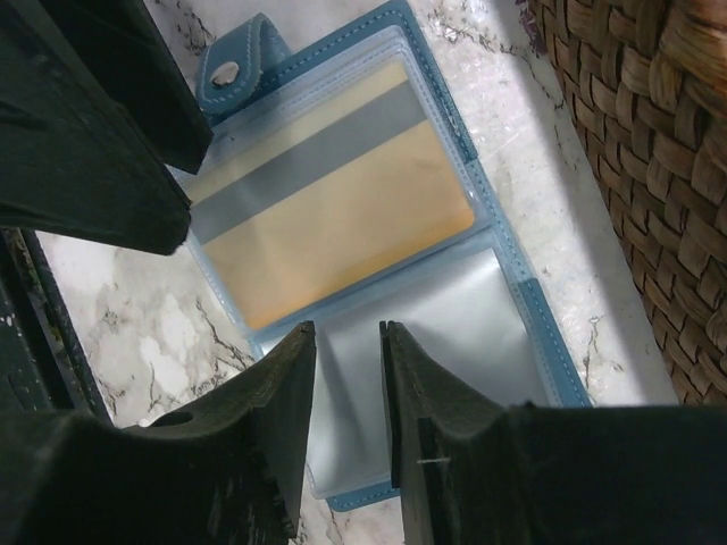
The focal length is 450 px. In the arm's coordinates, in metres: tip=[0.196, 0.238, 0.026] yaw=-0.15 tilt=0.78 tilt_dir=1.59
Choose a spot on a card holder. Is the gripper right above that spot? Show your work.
Card holder: at (347, 212)
Going straight down, the gripper lands at: (350, 332)
Error right in the image ≈ 0.001 m
Error up in the image ≈ 0.040 m
Image right, in the arm's axes = (cos(yaw), sin(yaw)) = (cos(-0.15), sin(-0.15)) = (0.989, -0.149)
Image up, in the arm's axes = (-sin(yaw), cos(yaw)) = (0.149, 0.989)
Move = error right · image right + error up · image up = 0.001 · (0.989, -0.149) + 0.040 · (0.149, 0.989) = (0.007, 0.039) m
Target = tip + move = (0.196, 0.238) + (0.007, 0.039) = (0.203, 0.277) m
Length of the move = √(0.007² + 0.039²) = 0.040 m
Lined up (within 0.02 m)? 0.040 ≥ 0.02, so no
